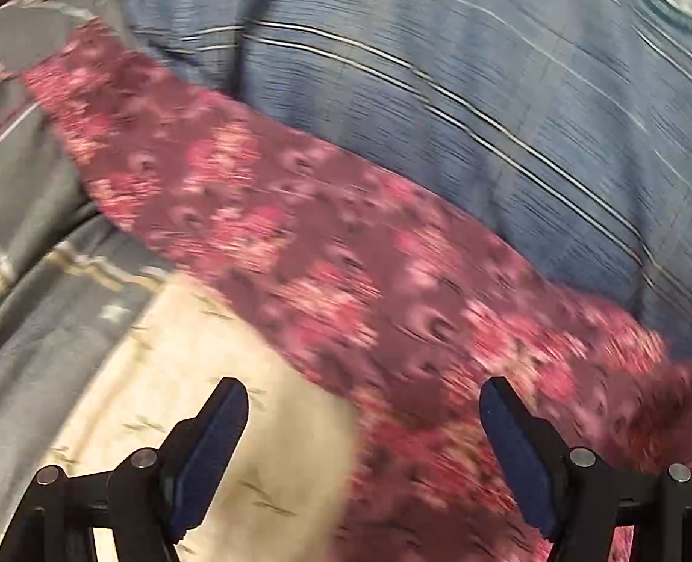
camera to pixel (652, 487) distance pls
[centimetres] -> 5.4 centimetres.
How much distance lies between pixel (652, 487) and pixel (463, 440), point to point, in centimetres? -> 12.3 centimetres.
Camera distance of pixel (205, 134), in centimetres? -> 25.7 centimetres.
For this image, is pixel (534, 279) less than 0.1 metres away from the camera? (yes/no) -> No.
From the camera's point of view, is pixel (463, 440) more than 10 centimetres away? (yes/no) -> Yes.
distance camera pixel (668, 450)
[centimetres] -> 16.8 centimetres.
